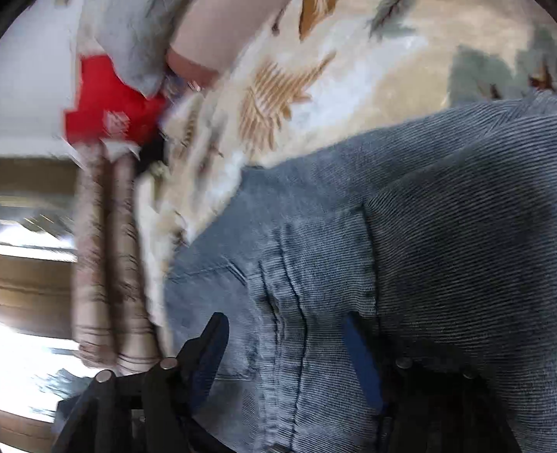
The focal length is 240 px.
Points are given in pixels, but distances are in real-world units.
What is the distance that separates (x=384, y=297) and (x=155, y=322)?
58.4cm

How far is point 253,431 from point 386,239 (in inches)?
5.99

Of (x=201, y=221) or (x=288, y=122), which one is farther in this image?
(x=201, y=221)

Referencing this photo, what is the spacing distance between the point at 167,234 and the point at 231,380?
32.3 centimetres

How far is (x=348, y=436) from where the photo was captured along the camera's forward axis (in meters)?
0.072

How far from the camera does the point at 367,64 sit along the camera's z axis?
0.107 m

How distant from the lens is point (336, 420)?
80 millimetres

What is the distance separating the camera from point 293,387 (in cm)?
10.4

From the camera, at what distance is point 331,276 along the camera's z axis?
106 mm

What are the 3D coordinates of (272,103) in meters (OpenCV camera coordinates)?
(-0.006, -0.113, 0.199)

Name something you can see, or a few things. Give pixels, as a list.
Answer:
- jeans (453,232)

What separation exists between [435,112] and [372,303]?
83 millimetres

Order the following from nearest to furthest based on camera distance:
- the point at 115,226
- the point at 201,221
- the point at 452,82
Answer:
the point at 452,82 < the point at 201,221 < the point at 115,226

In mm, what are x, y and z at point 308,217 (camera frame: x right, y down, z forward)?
(15, -5, 122)

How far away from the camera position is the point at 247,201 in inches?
6.46

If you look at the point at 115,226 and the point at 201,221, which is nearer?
the point at 201,221

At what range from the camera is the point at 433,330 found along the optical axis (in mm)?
63

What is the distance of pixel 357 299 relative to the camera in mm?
94
